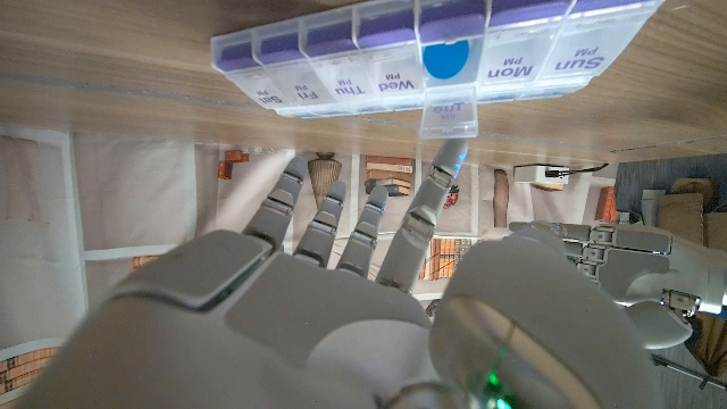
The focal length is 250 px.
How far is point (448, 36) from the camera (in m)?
0.125
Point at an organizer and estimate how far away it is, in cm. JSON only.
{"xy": [382, 56], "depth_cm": 13.8}
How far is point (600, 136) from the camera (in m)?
0.394
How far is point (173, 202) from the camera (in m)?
0.492
